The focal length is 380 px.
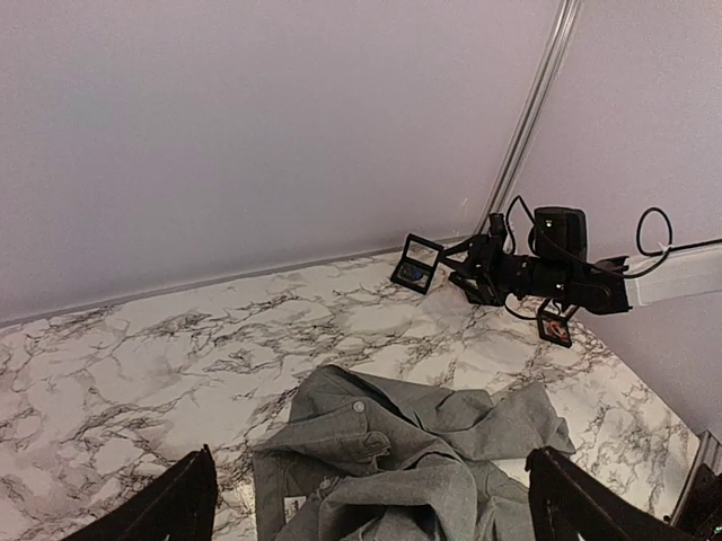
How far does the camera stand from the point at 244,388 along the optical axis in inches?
17.17

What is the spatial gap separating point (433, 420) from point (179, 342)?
0.35m

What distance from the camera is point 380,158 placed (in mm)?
640

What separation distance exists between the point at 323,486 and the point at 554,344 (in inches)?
20.09

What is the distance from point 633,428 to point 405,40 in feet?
2.44

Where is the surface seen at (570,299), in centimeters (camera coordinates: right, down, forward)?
(25.9, 2.7, 44.2)

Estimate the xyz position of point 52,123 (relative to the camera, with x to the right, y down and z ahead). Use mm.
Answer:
(-375, -183, 317)

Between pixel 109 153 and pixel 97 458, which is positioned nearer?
pixel 97 458

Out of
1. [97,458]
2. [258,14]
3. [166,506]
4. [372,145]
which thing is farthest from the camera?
[372,145]

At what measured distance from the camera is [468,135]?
72.3cm

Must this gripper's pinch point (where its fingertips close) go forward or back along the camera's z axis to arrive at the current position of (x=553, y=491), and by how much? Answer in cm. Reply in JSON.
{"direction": "back", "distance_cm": 1.7}

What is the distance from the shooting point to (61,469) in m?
0.28

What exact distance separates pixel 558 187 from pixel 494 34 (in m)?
0.37

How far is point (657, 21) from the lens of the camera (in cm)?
47.7

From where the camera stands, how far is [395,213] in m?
0.75

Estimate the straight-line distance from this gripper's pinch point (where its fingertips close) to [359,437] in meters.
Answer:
0.29

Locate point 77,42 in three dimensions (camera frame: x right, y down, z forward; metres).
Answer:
(-0.327, -0.264, 0.282)

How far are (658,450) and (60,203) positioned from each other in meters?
0.98

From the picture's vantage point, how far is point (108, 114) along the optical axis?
35.7cm

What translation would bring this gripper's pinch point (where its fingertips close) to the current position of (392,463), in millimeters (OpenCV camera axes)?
(22, 127, 246)

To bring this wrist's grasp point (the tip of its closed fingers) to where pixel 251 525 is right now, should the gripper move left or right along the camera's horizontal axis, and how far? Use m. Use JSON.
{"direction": "left", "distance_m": 0.115}

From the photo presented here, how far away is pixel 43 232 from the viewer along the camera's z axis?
14.96 inches

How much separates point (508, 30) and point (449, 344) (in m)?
0.60

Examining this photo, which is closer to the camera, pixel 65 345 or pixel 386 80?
pixel 65 345

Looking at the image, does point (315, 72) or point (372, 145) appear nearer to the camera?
point (315, 72)

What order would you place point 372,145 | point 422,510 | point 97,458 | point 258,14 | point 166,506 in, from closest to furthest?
point 166,506, point 422,510, point 97,458, point 258,14, point 372,145

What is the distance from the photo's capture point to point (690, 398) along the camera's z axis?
559mm
